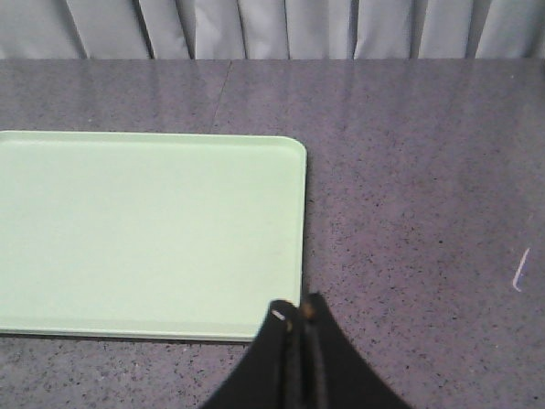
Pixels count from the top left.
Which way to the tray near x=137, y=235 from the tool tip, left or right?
left
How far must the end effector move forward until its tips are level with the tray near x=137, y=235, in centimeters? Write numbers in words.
twenty-seven centimetres
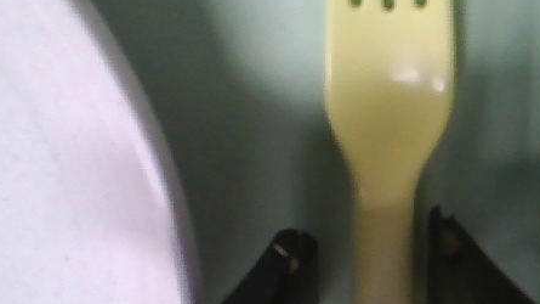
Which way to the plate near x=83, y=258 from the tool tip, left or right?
left
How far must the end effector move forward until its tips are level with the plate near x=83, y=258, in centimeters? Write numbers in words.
two centimetres
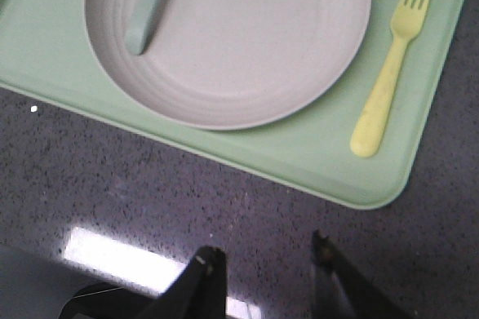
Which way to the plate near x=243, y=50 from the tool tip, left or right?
left
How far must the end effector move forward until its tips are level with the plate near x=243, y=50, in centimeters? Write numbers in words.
twenty-five centimetres
